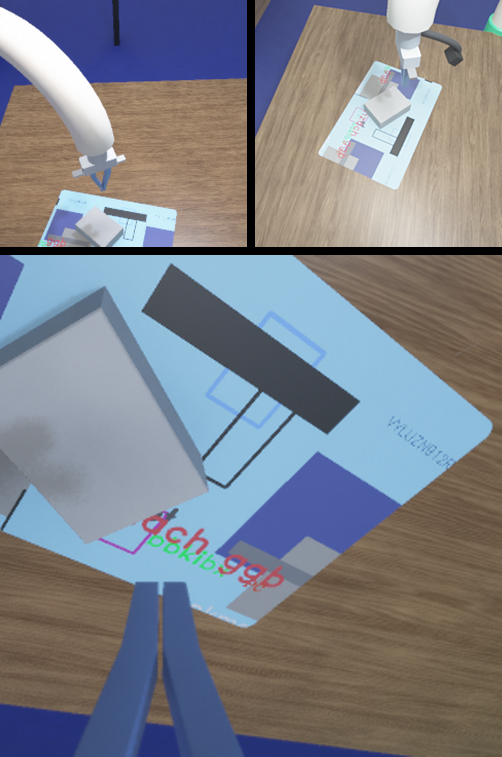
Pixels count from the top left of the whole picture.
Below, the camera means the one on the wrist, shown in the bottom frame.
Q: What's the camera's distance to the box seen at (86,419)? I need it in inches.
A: About 7.1 inches.
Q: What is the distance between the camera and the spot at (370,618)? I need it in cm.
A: About 36.8 centimeters.
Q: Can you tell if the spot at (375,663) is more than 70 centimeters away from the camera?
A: Nope.
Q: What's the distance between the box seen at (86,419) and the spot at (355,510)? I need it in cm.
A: About 17.5 centimeters.
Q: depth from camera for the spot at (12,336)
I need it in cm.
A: About 18.1 centimeters.
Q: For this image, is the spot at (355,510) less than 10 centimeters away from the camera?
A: Nope.
